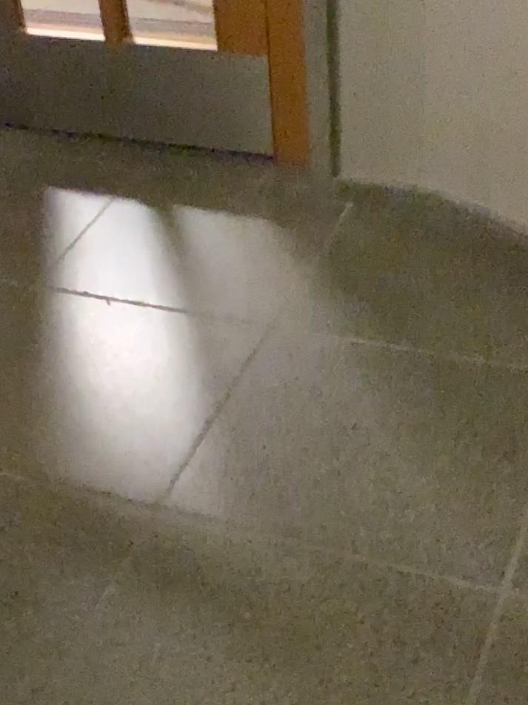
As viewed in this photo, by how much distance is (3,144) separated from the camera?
382 cm

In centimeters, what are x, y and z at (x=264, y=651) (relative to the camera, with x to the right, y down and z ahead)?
(0, 54, 212)

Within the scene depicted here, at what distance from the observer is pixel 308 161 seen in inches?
133

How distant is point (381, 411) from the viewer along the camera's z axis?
2630mm

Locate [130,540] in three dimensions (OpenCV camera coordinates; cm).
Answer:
(-27, 38, 237)

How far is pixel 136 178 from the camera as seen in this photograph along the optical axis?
3.57 meters

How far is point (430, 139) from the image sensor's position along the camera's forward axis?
10.4ft

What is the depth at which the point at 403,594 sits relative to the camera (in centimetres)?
220

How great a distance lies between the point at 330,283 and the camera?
9.99ft

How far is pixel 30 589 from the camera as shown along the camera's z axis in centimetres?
228

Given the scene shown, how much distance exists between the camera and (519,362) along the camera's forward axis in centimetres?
273

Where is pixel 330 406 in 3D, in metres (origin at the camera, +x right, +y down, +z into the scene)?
(0.15, 0.12, 2.66)
